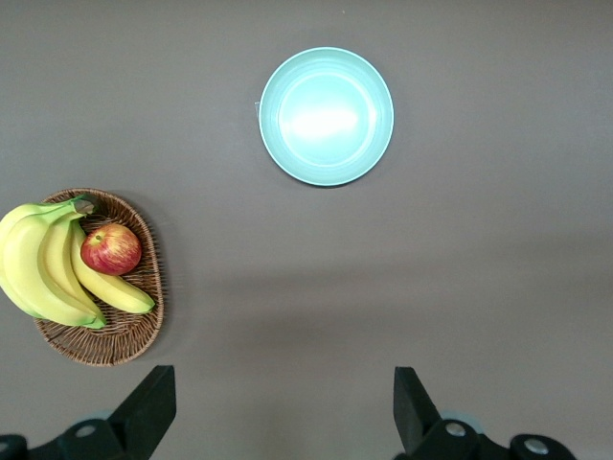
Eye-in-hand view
By my estimate, pixel x=107, y=327 is 59 centimeters from the camera.
From where the picture was taken, pixel x=471, y=293 is about 60 centimeters away.
From where the picture was taken, pixel x=450, y=417 is about 62 centimeters away.
Pixel x=457, y=66 appears at a camera distance of 56 centimeters.
The range from the camera to pixel x=47, y=127 is 56 centimeters.
Pixel x=47, y=127 lies at a distance from pixel x=452, y=66 of about 62 centimeters.
